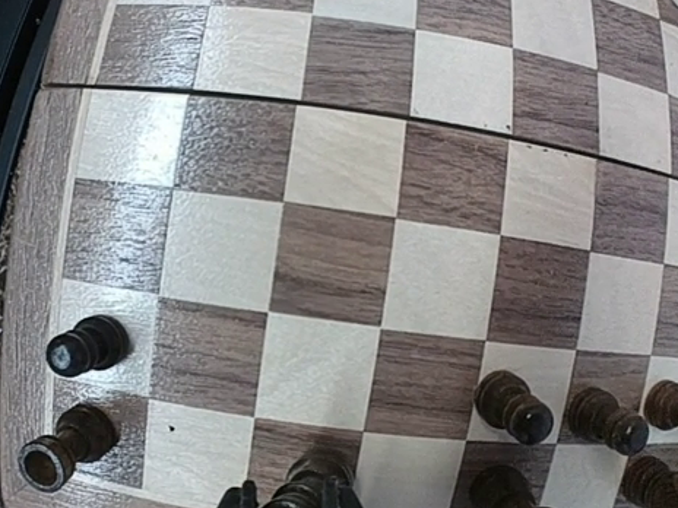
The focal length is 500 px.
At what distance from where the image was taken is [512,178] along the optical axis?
0.14 m

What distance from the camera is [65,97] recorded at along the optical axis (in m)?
0.13

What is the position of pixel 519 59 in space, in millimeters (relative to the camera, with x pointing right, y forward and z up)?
(56, 138, 59)

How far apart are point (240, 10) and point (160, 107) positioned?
3.7cm

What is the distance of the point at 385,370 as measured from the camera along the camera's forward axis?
134mm

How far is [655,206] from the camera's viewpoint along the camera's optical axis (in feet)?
0.46

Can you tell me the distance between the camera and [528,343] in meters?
0.14

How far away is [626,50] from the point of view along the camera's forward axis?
141 millimetres

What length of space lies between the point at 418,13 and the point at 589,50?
0.06m

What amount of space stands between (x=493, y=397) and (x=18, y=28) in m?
0.21

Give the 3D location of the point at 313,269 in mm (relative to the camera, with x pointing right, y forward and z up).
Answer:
(-7, 133, -4)

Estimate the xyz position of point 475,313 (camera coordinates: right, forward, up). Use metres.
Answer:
(0.038, 0.136, -0.016)

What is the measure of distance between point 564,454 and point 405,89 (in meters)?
0.12

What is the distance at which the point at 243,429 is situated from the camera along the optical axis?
132 millimetres

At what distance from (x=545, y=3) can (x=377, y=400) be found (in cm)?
13.4

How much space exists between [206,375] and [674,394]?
0.14 m

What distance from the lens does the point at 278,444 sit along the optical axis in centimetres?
13.2

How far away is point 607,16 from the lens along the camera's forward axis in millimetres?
141
